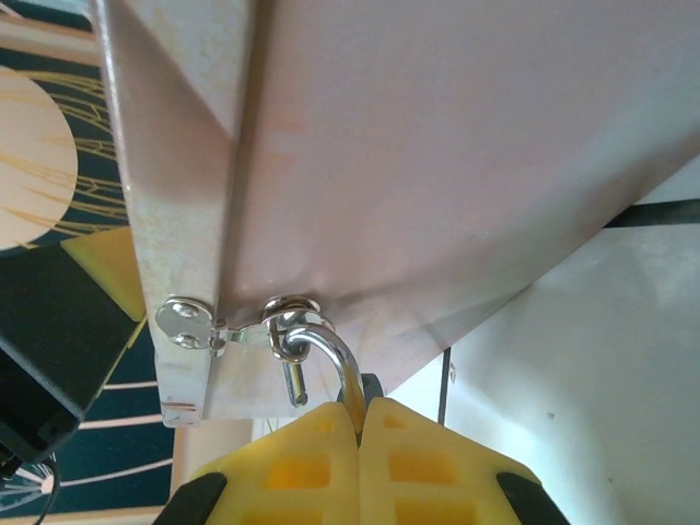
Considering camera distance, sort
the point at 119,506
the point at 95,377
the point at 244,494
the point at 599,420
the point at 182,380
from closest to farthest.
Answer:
1. the point at 244,494
2. the point at 599,420
3. the point at 182,380
4. the point at 95,377
5. the point at 119,506

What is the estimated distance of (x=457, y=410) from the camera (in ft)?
0.423

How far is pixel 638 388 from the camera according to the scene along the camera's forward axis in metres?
0.076

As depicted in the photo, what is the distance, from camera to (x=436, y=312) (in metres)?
0.108

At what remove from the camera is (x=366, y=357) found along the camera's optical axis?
12.9cm

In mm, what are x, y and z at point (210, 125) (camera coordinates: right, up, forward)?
(-16, 16, 49)

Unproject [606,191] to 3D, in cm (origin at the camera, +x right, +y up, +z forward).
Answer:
(4.3, 1.3, 7.2)

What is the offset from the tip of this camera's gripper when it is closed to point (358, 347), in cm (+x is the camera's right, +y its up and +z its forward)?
(0.0, 1.2, 2.7)

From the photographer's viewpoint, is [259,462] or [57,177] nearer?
[259,462]

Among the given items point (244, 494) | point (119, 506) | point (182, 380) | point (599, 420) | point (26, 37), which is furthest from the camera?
point (119, 506)

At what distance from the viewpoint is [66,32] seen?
60.1cm

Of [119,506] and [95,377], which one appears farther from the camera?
[119,506]

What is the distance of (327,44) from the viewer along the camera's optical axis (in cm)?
4.3

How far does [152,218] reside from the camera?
62 millimetres

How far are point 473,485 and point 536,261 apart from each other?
0.165 feet

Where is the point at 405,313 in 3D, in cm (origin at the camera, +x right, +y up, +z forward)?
(1.4, -1.1, 10.6)

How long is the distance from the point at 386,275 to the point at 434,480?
3.8cm

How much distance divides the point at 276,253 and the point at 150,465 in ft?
2.382

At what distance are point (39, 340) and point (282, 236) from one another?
11.0cm

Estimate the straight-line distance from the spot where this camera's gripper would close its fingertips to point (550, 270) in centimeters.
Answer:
5.5

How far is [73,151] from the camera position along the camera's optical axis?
61.3cm

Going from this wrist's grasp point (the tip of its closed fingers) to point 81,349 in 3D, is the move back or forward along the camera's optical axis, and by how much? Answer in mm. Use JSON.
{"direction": "forward", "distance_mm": 46}

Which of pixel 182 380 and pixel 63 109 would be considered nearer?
pixel 182 380

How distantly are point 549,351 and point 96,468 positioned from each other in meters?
0.745

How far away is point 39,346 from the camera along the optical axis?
0.440ft

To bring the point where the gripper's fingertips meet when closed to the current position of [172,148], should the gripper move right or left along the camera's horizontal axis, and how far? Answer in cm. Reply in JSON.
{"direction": "left", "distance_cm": 2.3}

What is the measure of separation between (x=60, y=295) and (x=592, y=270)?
151 millimetres
